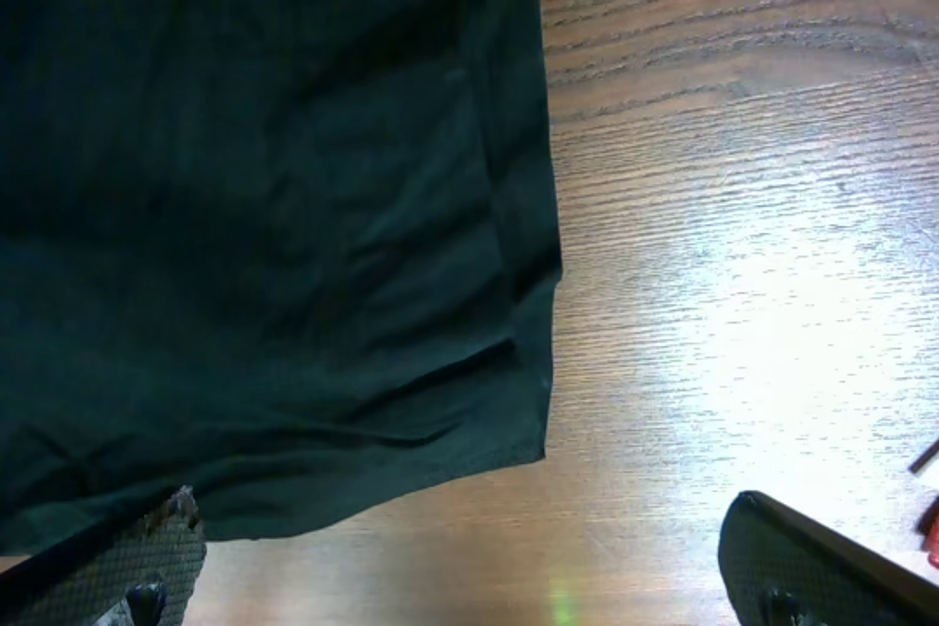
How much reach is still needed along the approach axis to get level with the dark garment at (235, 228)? 11.1 cm
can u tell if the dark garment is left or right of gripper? Left
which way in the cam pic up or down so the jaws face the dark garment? Up
